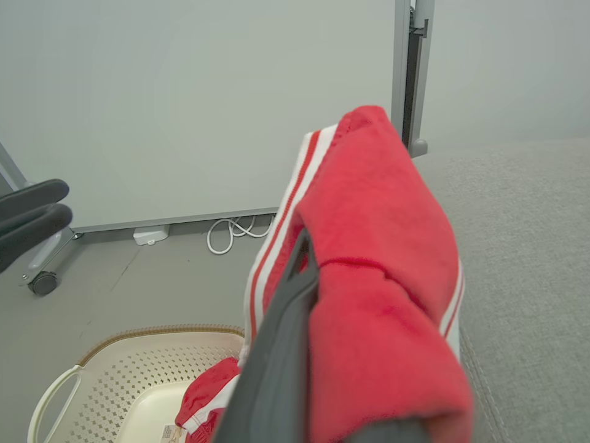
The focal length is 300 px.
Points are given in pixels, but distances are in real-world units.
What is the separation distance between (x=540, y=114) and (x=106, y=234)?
1.288 metres

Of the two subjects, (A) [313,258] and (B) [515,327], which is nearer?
(A) [313,258]

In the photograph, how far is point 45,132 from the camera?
0.748 metres

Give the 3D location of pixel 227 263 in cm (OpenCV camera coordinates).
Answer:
(-18.0, 11.2, 82.5)

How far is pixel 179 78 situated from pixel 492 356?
724 millimetres

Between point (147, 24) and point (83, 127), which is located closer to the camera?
point (147, 24)

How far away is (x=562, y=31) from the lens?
0.539 metres

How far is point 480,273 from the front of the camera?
25.2cm

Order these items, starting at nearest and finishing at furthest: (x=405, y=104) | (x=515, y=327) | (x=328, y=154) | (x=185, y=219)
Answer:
(x=328, y=154) → (x=515, y=327) → (x=405, y=104) → (x=185, y=219)

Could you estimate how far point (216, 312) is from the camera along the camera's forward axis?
27.70 inches

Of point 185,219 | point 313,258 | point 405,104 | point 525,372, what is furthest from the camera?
point 185,219

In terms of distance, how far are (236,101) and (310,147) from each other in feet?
2.054

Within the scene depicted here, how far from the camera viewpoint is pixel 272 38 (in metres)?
0.600

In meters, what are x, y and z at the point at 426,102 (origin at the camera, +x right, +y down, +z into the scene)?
(0.301, -0.274, 0.657)

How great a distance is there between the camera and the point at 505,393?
184 millimetres

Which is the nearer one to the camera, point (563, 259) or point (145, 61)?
point (563, 259)

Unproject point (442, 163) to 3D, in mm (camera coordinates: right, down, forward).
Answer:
(210, -83, 408)

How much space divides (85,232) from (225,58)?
26.90 inches

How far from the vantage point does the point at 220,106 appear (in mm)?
690

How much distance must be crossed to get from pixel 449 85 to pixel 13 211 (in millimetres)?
739

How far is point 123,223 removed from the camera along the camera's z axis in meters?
0.915

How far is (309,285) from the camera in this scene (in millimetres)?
72

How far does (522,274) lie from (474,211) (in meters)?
0.092
